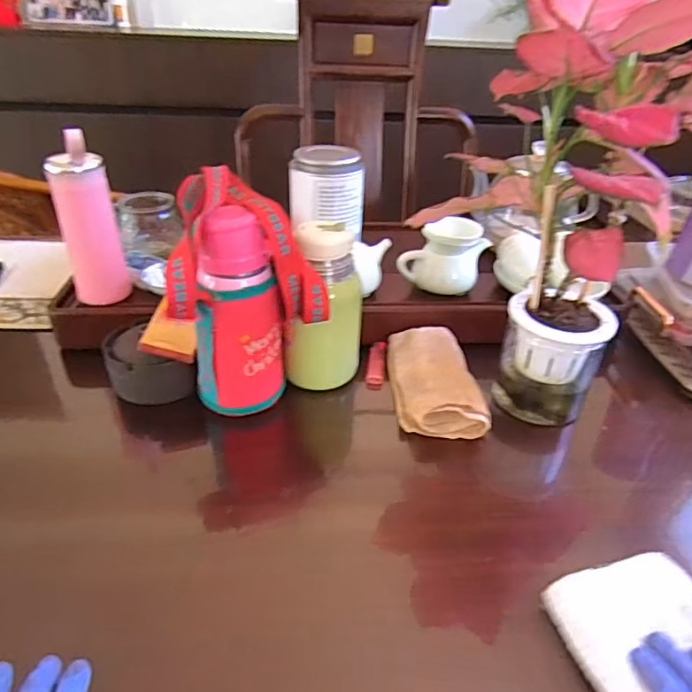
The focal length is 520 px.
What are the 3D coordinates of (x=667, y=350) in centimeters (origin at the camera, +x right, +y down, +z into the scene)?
(41.2, 0.6, 66.6)

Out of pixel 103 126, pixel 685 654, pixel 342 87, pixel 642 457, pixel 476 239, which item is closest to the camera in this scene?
pixel 685 654

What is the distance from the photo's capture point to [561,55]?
393 millimetres

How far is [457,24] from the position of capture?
121.6 centimetres

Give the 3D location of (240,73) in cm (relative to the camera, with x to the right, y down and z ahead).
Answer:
(-41.0, -105.8, 201.9)

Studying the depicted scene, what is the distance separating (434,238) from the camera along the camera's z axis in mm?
685

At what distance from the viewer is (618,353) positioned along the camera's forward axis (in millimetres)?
752

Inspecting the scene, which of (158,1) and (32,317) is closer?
(32,317)

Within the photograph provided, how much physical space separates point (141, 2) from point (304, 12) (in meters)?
1.25

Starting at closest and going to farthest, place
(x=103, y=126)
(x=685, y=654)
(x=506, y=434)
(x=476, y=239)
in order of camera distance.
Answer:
(x=685, y=654), (x=506, y=434), (x=476, y=239), (x=103, y=126)

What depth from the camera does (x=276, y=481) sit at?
0.67 metres

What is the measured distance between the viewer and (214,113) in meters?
2.12

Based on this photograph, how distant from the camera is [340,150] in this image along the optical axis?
73.0 centimetres

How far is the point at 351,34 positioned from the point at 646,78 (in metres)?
0.89

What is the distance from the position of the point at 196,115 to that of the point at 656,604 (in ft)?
7.22

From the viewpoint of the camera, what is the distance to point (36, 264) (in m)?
0.81

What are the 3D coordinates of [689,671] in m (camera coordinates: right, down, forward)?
(0.230, 0.218, 0.349)

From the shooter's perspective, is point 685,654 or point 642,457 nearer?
point 685,654

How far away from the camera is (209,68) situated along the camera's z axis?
197.8 centimetres

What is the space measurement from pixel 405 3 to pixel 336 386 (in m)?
1.00

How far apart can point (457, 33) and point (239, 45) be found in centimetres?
107.8

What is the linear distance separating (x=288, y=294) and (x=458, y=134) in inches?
40.60

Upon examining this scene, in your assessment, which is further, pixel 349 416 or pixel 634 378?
pixel 634 378
